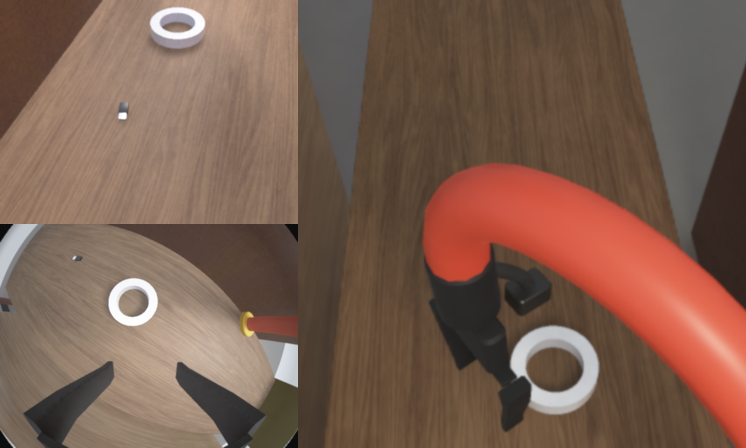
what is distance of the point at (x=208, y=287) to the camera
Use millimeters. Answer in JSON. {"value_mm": 272}
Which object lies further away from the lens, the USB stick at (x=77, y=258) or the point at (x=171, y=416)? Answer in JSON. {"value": "point at (x=171, y=416)"}
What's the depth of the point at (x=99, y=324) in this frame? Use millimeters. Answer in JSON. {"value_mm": 259}
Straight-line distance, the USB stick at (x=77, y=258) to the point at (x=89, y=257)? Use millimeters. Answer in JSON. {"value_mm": 43}
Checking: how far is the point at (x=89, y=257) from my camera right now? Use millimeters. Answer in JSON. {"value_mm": 238}
